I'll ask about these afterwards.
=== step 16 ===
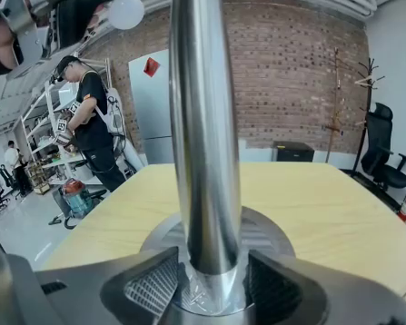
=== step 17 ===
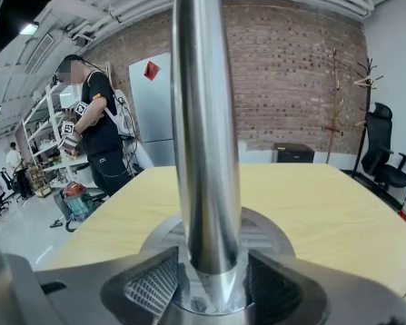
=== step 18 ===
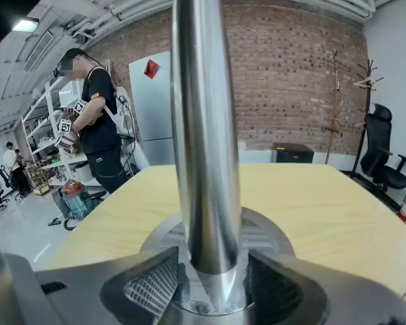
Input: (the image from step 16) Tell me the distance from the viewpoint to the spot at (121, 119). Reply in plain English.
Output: It's roughly 1.12m from the lens.
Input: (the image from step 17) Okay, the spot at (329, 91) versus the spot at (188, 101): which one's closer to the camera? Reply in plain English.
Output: The spot at (188, 101), I think.
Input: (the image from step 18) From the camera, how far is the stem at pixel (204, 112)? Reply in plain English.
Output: Estimated at 0.07m.
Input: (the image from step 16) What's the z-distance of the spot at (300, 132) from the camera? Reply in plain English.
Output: Around 1.62m.
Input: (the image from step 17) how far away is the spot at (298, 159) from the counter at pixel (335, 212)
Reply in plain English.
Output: Estimated: 1.38m.
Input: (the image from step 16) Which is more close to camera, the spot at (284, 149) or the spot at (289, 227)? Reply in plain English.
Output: The spot at (289, 227) is nearer the lens.
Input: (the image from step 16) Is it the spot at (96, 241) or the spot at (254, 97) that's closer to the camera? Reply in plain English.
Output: The spot at (96, 241) is closer to the camera.
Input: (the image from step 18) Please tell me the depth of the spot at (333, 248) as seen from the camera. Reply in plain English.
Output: Maybe 0.10m.
